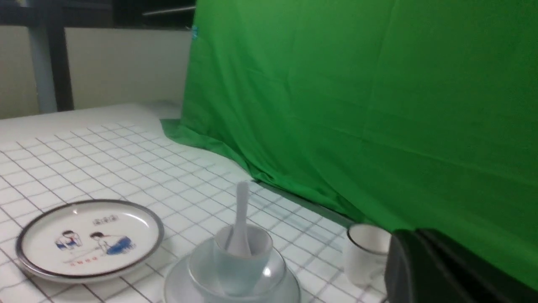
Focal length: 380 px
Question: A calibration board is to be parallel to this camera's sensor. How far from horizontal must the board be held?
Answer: 68°

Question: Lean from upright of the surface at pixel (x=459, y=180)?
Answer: 0°

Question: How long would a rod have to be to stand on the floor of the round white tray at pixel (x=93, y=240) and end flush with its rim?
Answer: 1.7 centimetres

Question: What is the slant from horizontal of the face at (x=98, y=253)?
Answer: 1°

